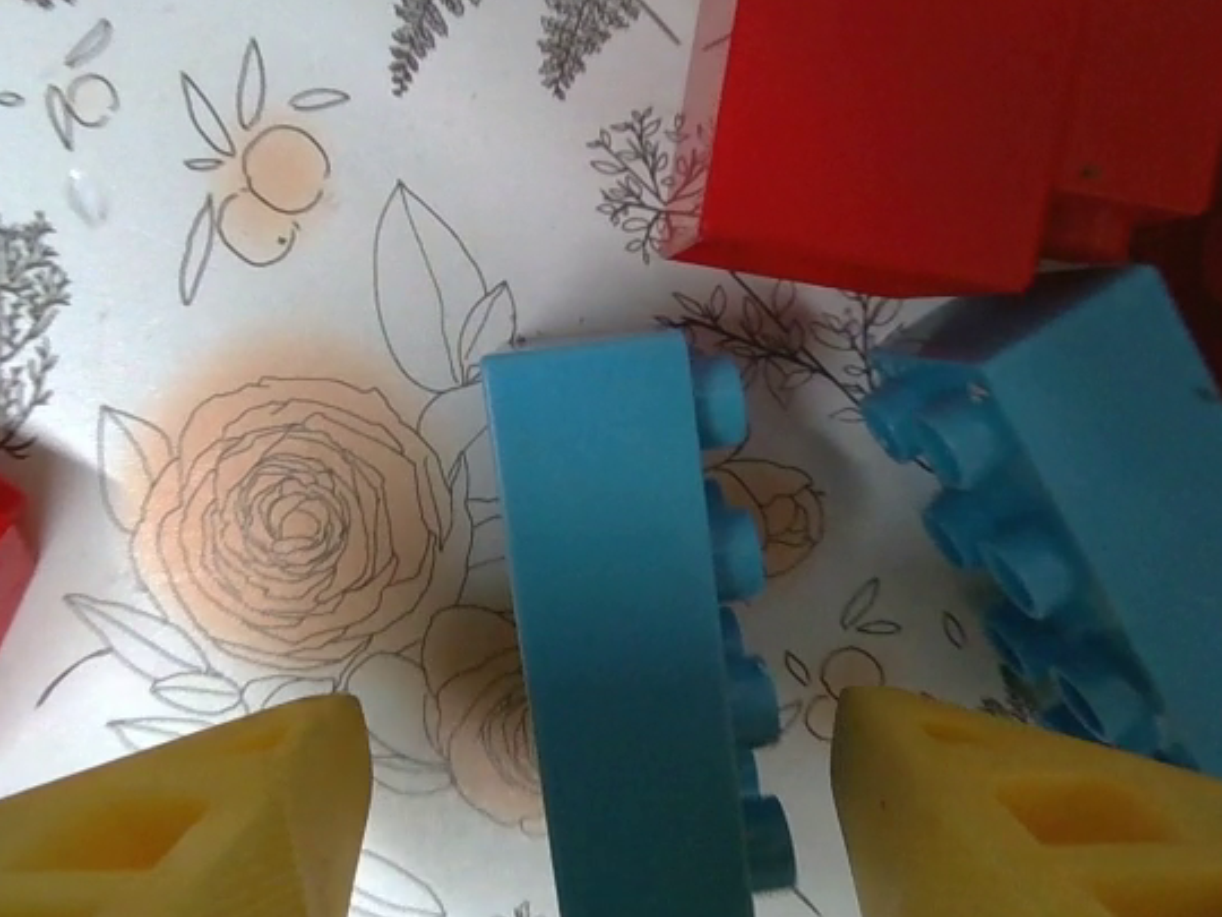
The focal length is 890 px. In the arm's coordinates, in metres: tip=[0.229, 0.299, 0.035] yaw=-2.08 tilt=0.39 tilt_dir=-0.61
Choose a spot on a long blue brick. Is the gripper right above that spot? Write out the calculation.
Long blue brick: at (621, 621)
Where the gripper would land: (604, 732)
Offset right in the picture ≈ 0.001 m
Offset up in the picture ≈ 0.014 m
Picture right, in the arm's axes = (cos(yaw), sin(yaw)) = (cos(-2.08), sin(-2.08)) = (-0.487, -0.873)
Picture up, in the arm's axes = (-sin(yaw), cos(yaw)) = (0.873, -0.487)
Move = offset right * picture right + offset up * picture up = 0.001 * (-0.487, -0.873) + 0.014 * (0.873, -0.487) = (0.012, -0.008) m
Goal = tip + move = (0.229, 0.299) + (0.012, -0.008) = (0.241, 0.291) m
Distance to move = sqrt(0.012^2 + (-0.008)^2) = 0.014 m
Lined up (within 0.02 m)? 0.014 < 0.02, so yes
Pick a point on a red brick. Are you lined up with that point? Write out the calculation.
Red brick: at (904, 55)
Where the gripper would land: (604, 732)
Offset right in the picture ≈ 0.027 m
Offset up in the picture ≈ 0.066 m
Picture right, in the arm's axes = (cos(yaw), sin(yaw)) = (cos(-2.08), sin(-2.08)) = (-0.487, -0.873)
Picture up, in the arm's axes = (-sin(yaw), cos(yaw)) = (0.873, -0.487)
Move = offset right * picture right + offset up * picture up = 0.027 * (-0.487, -0.873) + 0.066 * (0.873, -0.487) = (0.044, -0.056) m
Goal = tip + move = (0.229, 0.299) + (0.044, -0.056) = (0.273, 0.243) m
Distance to move = sqrt(0.044^2 + (-0.056)^2) = 0.071 m
Lined up (within 0.02 m)? 0.071 >= 0.02, so no
